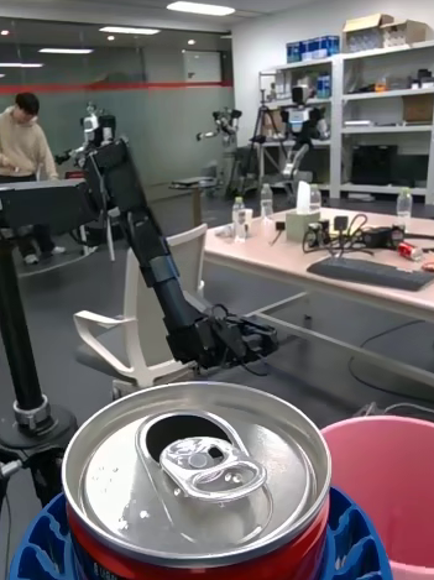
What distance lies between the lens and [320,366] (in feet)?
8.85

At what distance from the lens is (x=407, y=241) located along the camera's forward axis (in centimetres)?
215.8

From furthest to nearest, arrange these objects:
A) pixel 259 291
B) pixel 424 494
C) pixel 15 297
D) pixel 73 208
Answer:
pixel 259 291, pixel 15 297, pixel 73 208, pixel 424 494

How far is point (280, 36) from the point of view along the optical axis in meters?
7.45

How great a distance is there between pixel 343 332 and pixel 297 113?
332.1cm

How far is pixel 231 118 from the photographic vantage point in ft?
24.36

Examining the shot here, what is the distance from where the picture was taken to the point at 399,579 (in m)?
0.28

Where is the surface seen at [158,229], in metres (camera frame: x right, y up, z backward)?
(-0.067, 0.069, -0.563)

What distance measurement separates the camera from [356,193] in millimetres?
7438

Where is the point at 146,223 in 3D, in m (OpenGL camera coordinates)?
(-0.080, 0.075, -0.557)

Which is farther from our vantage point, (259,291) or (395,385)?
(259,291)

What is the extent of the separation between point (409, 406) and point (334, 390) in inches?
14.47

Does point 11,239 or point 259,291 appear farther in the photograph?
point 259,291

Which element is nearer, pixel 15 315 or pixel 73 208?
pixel 73 208

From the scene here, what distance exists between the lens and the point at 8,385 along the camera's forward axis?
107.86 inches

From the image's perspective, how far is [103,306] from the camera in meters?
3.86

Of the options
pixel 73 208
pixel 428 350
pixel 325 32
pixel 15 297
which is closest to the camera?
pixel 73 208

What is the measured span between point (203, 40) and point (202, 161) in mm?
1768

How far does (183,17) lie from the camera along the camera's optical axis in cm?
737.1

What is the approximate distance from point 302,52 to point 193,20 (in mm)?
1696

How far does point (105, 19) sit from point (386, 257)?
643.7cm

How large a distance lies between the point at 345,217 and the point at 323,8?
5801 millimetres

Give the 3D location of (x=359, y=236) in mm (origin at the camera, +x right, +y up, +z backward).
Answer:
(619, 228, -2152)
